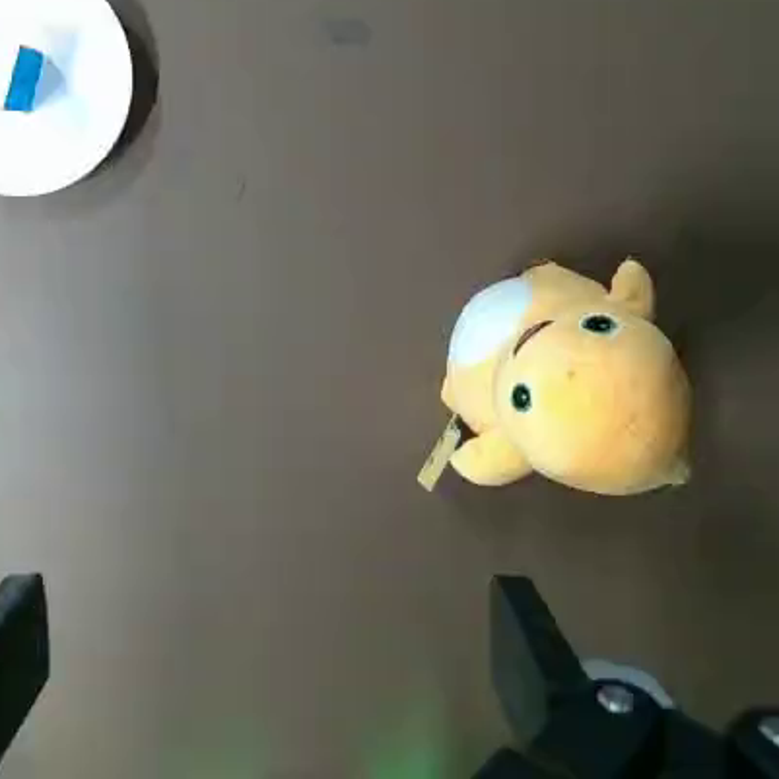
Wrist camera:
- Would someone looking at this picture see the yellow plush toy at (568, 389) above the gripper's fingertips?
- yes
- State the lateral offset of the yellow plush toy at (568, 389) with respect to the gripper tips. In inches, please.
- 5.8 in right
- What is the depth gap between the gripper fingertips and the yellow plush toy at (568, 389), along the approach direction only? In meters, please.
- 0.261 m
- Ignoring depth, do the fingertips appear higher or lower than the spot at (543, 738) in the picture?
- higher
